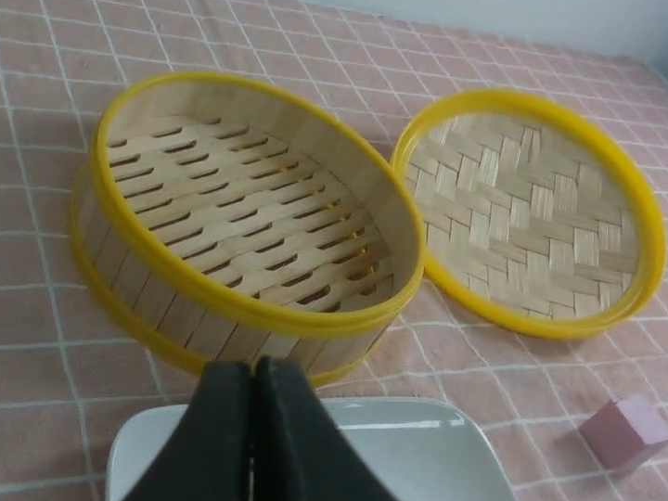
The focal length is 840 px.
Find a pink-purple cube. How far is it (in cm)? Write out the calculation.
Pixel: (626, 432)
Opposite edges: (595, 455), (655, 410)
Size in pixels = sqrt((655 - 595)^2 + (455 - 410)^2) = 75 px
Actual size: about 4.9 cm
Depth = focal length * actual size / size in pixels = 840 * 4.9 / 75 = 54.9 cm
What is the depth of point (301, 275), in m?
0.526
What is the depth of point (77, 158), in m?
0.565
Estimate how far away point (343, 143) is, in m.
0.595
